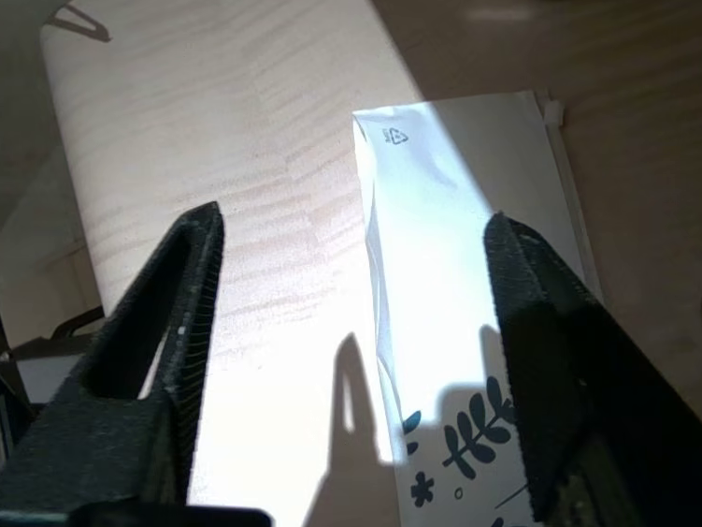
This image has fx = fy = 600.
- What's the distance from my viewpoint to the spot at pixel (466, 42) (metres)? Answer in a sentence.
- The distance from the camera to the spot at pixel (466, 42) is 0.316 metres.
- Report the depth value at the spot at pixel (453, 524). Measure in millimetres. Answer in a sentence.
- In this image, the depth of the spot at pixel (453, 524) is roughly 256 millimetres.
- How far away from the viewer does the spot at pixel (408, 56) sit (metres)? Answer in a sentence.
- From where the picture was taken, the spot at pixel (408, 56) is about 0.320 metres away.
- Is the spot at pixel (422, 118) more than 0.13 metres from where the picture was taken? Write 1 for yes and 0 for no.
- 1
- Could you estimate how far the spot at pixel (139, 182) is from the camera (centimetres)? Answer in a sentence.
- In this image, the depth of the spot at pixel (139, 182) is roughly 32.4 centimetres.
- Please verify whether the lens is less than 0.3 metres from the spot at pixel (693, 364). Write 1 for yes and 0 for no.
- 1
